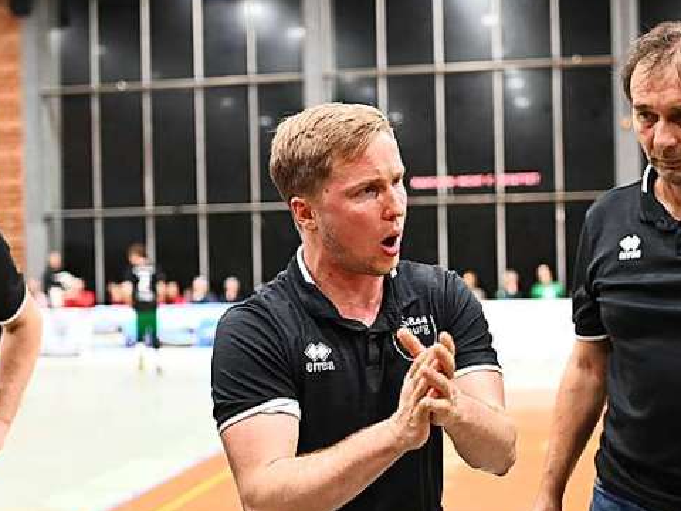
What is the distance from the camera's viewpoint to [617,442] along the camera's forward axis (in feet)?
10.3

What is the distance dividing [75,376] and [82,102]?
884 centimetres

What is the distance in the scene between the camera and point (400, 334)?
2.43m

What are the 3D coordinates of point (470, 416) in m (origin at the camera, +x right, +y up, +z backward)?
(0.26, -0.33, -2.36)

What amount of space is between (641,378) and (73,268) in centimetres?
2242

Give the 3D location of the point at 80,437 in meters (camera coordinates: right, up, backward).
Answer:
(-2.57, -1.80, -11.14)

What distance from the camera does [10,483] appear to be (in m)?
8.80

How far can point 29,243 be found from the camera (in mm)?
24170

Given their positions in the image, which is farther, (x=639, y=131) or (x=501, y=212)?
(x=501, y=212)

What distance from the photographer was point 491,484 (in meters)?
8.94

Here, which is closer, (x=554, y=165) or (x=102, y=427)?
(x=102, y=427)

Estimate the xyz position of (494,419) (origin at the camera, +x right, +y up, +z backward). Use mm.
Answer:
(326, -350, -2474)

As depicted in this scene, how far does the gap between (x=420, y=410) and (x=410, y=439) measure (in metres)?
0.06

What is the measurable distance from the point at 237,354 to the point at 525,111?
21.3 meters

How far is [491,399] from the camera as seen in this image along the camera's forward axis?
104 inches

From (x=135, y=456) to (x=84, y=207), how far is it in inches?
599

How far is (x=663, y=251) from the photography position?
3109mm

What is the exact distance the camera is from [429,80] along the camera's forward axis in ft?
77.0

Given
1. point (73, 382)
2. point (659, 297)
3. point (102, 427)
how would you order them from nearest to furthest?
point (659, 297) < point (102, 427) < point (73, 382)

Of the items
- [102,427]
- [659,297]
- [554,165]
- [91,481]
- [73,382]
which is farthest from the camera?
[554,165]

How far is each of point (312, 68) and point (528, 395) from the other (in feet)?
37.2

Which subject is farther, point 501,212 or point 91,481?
point 501,212

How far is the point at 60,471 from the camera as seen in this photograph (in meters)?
9.30
